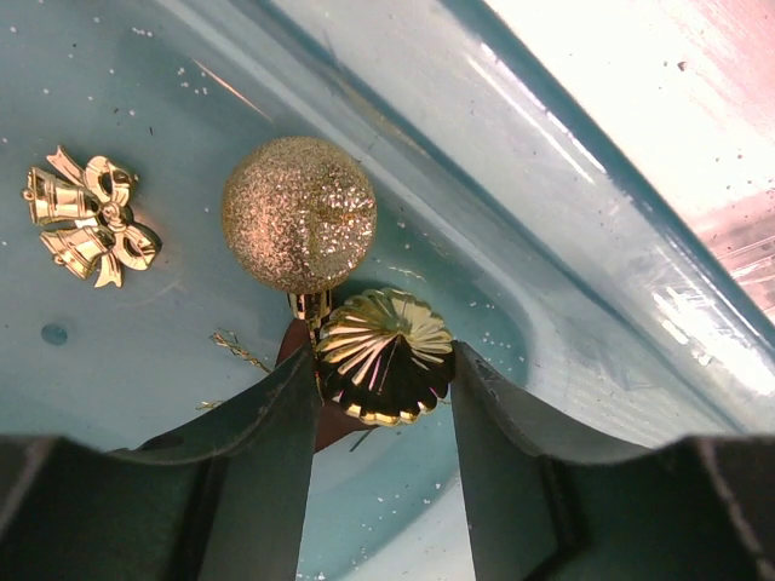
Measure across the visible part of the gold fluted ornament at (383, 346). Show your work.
Actual size ≈ 4.0 cm
Edges: (383, 288), (383, 425)
Apparent size = 425 - 288 = 137 px
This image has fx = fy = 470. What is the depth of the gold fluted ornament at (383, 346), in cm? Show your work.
Depth = focal length × actual size / apparent size = 470 × 4.0 / 137 = 13.7 cm
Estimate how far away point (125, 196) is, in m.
0.127
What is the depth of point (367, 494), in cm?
18.8
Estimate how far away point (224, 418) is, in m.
0.087
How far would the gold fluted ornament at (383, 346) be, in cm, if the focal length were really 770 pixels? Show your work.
Depth = focal length × actual size / apparent size = 770 × 4.0 / 137 = 22.5 cm
